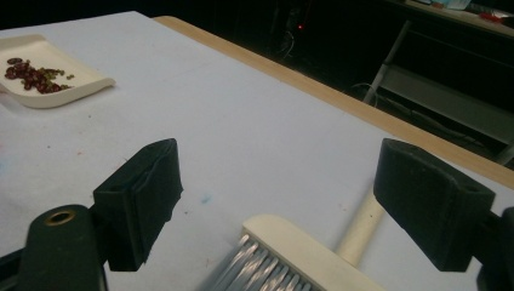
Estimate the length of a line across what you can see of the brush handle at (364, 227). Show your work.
Actual size ~ 2.0 cm
Endpoints: (352, 221), (373, 232)
Size in pixels = sqrt((373 - 352)**2 + (232 - 221)**2) = 24 px
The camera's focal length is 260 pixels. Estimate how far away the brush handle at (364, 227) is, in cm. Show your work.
Depth = focal length * actual size / size in pixels = 260 * 2.0 / 24 = 21.7 cm
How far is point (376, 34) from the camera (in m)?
1.519
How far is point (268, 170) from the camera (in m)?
0.293
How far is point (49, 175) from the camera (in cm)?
24.0
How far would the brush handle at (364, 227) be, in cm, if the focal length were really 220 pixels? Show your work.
Depth = focal length * actual size / size in pixels = 220 * 2.0 / 24 = 18.3 cm
